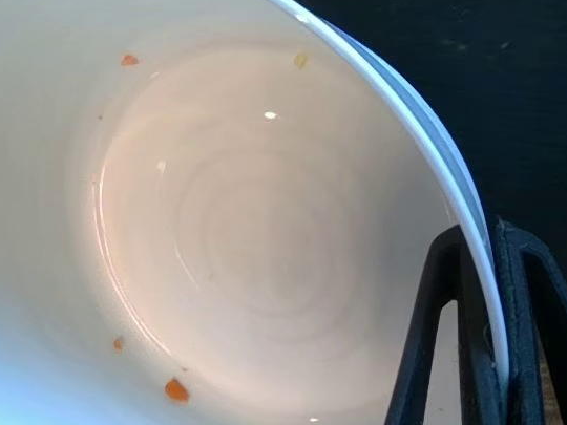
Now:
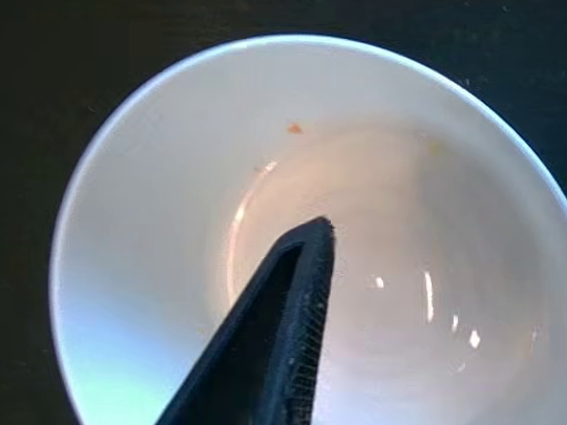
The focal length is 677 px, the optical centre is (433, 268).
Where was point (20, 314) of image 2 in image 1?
out of view
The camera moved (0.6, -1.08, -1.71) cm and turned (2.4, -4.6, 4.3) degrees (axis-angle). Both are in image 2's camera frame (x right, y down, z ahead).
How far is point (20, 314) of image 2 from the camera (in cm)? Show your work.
Same point in image 1: out of view, so can't triangulate
Depth ≈ 21.3 cm
